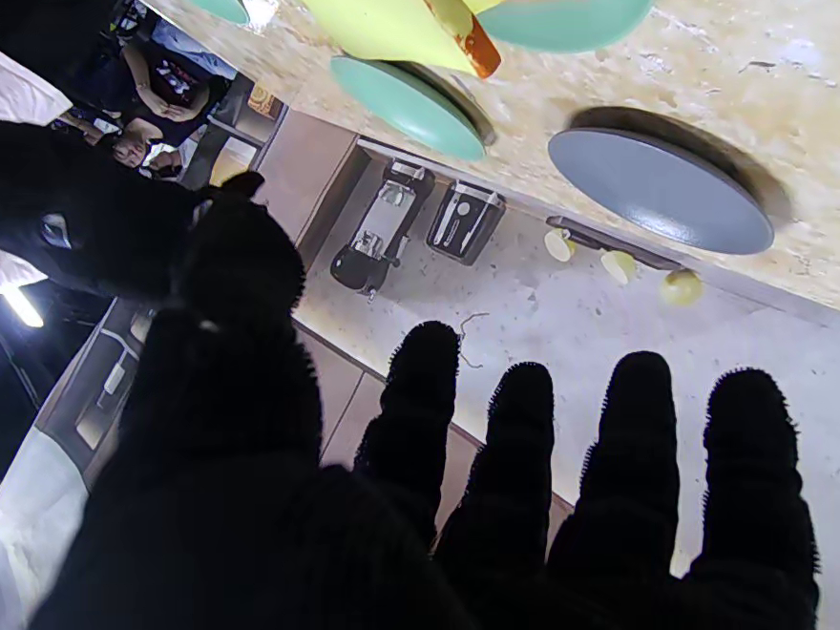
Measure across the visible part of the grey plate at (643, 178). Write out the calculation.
Physical size ≈ 17.0 cm
Edge pixels: (553, 137), (772, 238)
Size in pixels = √((772 - 553)² + (238 - 137)²) = 241 px
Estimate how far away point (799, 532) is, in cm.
10.3
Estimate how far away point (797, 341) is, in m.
0.55
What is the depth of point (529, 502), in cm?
11.7
